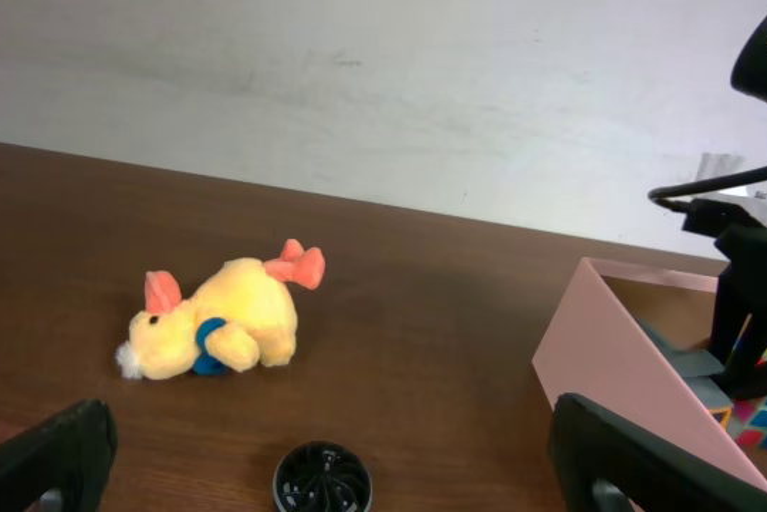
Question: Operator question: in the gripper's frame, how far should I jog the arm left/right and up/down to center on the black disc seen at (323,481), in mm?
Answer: left 6 mm and down 136 mm

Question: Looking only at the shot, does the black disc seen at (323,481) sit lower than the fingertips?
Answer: yes

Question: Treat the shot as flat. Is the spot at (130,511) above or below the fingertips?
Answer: below

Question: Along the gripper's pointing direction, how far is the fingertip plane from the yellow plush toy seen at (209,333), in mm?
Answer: 177 mm

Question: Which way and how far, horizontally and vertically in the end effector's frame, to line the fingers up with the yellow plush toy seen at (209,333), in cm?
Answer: left 8.2 cm and down 10.5 cm

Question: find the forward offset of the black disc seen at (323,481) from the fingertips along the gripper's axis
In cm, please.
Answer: 9.1 cm

